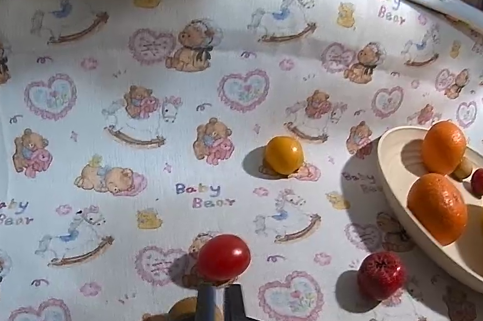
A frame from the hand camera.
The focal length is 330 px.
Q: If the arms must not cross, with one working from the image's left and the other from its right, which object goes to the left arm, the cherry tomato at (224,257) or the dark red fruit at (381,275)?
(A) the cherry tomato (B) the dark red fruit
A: (A) the cherry tomato
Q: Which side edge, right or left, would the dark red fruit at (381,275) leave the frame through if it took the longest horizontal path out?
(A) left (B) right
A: (A) left
